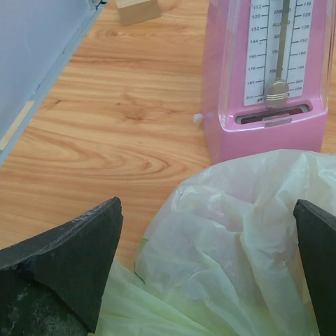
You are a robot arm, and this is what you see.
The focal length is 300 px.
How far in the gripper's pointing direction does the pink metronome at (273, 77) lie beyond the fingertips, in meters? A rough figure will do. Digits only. 0.09
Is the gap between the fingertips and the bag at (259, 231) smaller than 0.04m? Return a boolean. True
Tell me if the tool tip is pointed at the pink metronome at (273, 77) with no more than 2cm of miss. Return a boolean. False
